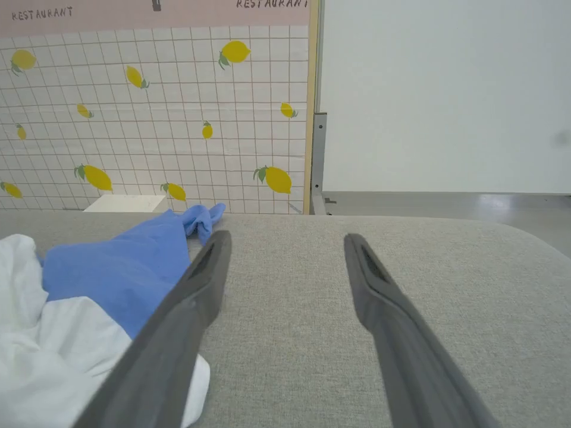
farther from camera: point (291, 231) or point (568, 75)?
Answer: point (568, 75)
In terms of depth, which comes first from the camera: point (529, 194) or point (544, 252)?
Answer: point (544, 252)
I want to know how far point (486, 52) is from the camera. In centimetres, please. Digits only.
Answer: 89.9
